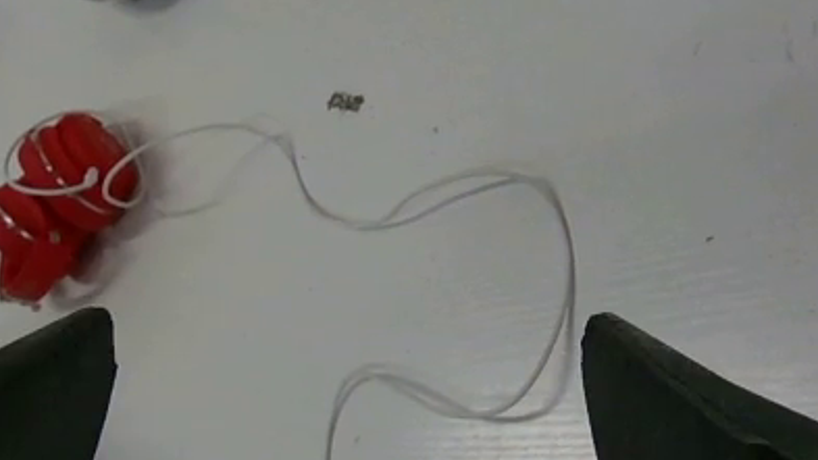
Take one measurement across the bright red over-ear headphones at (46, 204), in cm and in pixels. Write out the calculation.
Actual span: about 11.7 cm
Endpoints: (0, 257), (112, 131)
Apparent span = sqrt((112 - 0)^2 + (257 - 131)^2) = 169 px
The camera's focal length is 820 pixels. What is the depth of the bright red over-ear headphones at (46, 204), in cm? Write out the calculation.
Depth = focal length * actual span / apparent span = 820 * 11.7 / 169 = 56.8 cm
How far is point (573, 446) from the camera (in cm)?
34.1
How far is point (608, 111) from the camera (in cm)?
37.0
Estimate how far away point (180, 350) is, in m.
0.524
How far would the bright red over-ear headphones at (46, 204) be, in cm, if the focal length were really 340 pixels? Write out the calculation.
Depth = focal length * actual span / apparent span = 340 * 11.7 / 169 = 23.5 cm
